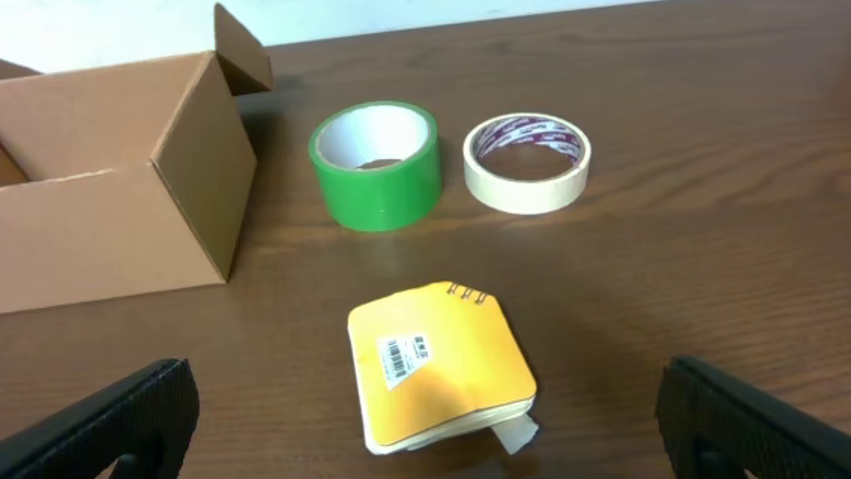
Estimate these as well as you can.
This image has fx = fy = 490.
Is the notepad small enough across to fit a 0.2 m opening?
Yep.
